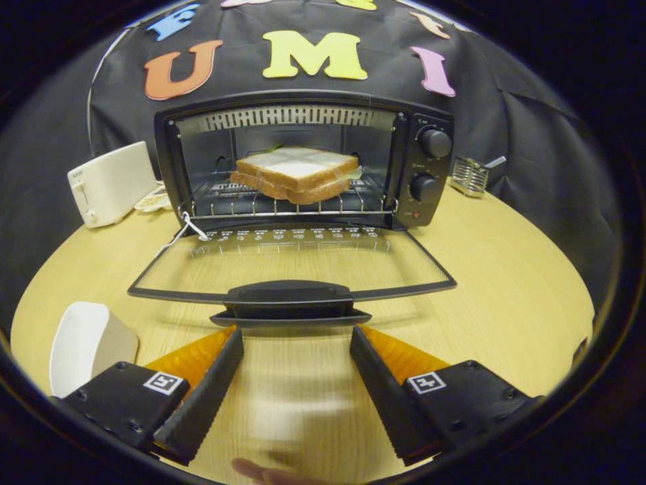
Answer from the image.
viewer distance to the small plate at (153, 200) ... 33.0 centimetres
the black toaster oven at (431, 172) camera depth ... 22.5 centimetres
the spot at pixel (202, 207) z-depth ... 25.0 centimetres
